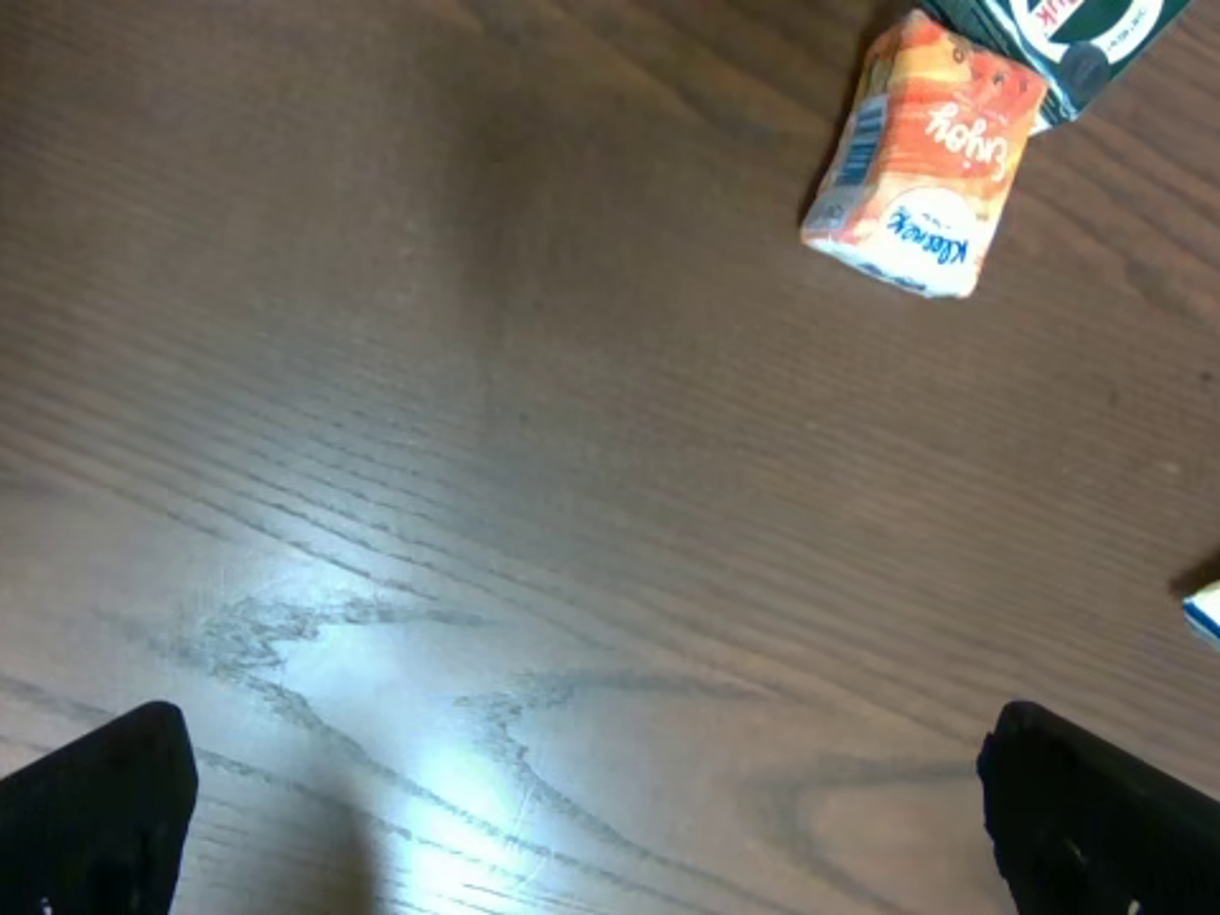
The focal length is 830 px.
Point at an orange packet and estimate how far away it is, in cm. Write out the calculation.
Location: (906, 214)
Edge pixels: (846, 124), (1010, 187)
Size in pixels = sqrt((1010 - 846)**2 + (187 - 124)**2) = 176 px
Physical size ~ 5.4 cm
Depth = focal length * physical size / size in pixels = 830 * 5.4 / 176 = 25.5 cm
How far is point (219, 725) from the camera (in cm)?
27.4
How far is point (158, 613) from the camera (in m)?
0.266
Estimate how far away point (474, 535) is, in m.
0.278
